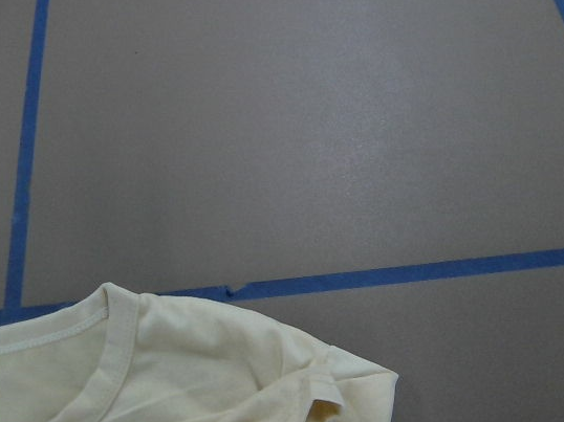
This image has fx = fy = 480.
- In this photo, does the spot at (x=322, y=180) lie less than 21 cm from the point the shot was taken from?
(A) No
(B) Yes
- A
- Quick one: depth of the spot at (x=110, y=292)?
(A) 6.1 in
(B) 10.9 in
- B
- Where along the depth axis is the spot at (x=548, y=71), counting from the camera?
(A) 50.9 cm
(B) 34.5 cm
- B
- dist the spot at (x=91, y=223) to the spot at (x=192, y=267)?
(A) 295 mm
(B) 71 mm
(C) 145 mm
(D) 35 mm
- B
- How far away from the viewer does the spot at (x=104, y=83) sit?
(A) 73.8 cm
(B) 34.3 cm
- B
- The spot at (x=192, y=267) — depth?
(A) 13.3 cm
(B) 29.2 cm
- B
